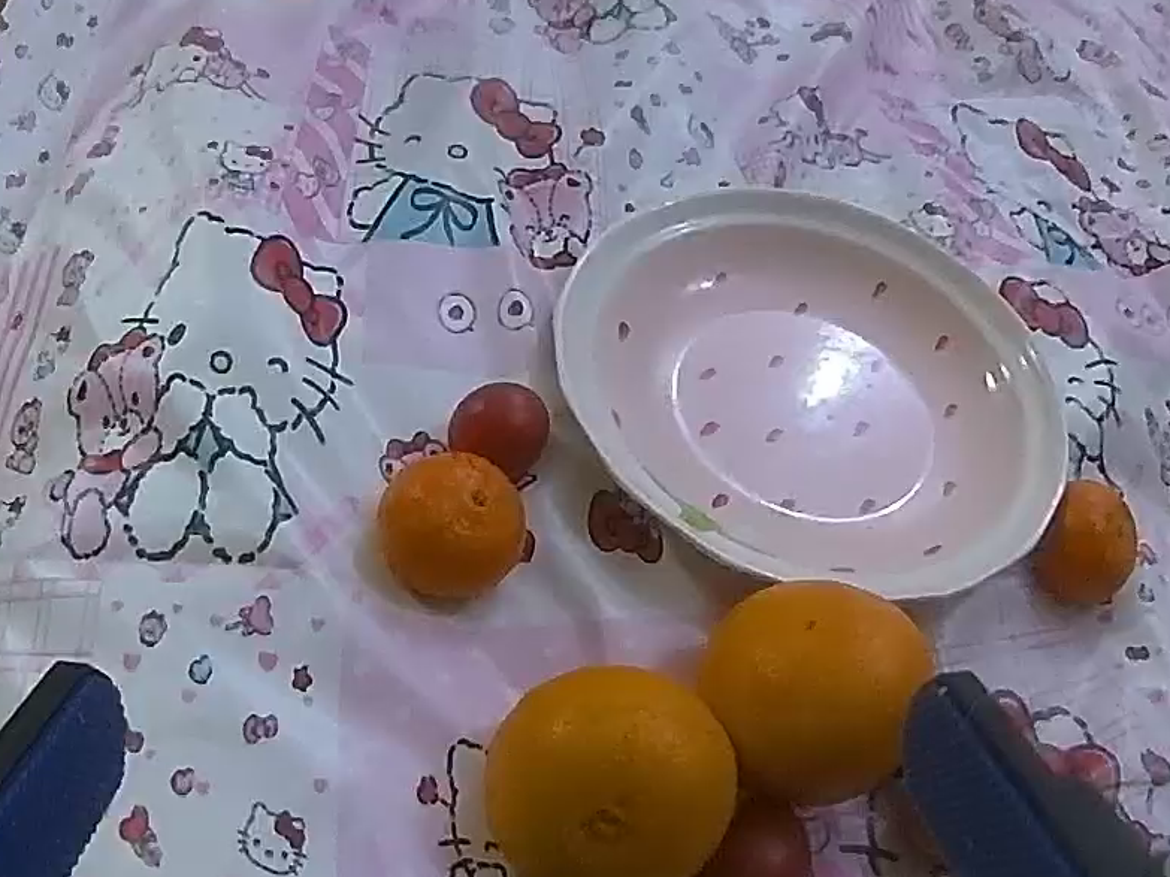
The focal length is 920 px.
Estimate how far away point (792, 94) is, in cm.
46.1
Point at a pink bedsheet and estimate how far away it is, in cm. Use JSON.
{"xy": [301, 117], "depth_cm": 39.0}
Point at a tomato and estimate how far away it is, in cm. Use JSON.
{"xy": [501, 420], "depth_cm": 28.9}
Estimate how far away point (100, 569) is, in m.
0.24
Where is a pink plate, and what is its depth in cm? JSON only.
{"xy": [783, 366], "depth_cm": 35.3}
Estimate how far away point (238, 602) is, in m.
0.24
